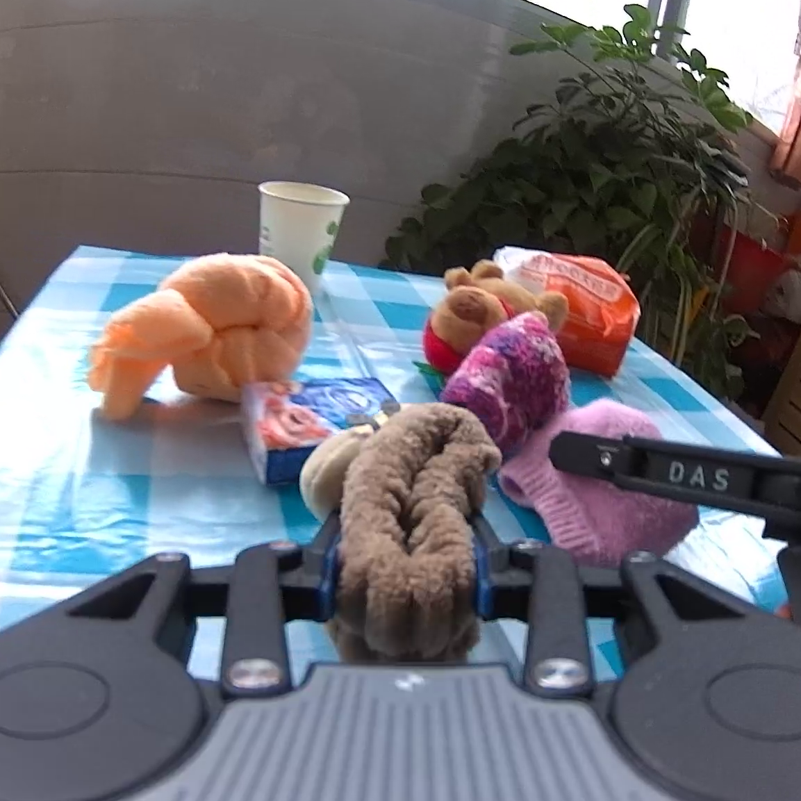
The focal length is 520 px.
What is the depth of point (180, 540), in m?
0.171
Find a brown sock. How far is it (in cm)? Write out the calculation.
Position in the image: (412, 511)
Edge pixels: (342, 523), (471, 540)
Size in the image = sqrt((471 - 342)^2 + (540 - 523)^2) = 130 px
True size: about 3.0 cm
Distance from the camera = focal length * true size / size in the image = 520 * 3.0 / 130 = 12.0 cm
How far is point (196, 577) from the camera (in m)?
0.092
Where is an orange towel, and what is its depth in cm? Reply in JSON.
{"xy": [217, 324], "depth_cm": 22.7}
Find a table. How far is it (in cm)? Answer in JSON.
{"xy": [51, 469], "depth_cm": 17.7}
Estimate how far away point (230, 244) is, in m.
0.882
